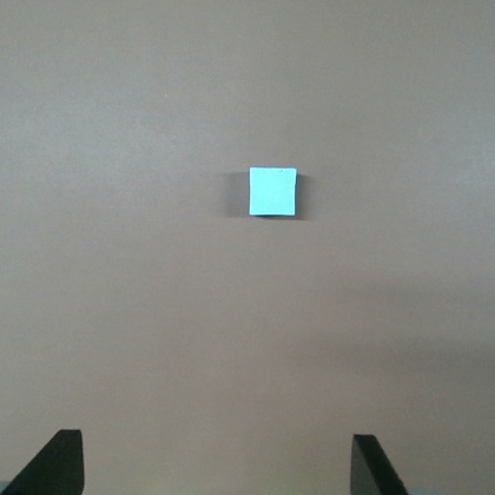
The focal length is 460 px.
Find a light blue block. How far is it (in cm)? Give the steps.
Pixel: (272, 183)
Endpoints: (273, 167), (273, 215)
Apparent size = 215 - 167 = 48 px
True size ≈ 6.0 cm
Depth = focal length × true size / apparent size = 460 × 6.0 / 48 = 57.5 cm
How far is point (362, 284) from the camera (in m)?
0.665
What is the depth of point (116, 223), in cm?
66.0
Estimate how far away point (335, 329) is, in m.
0.678
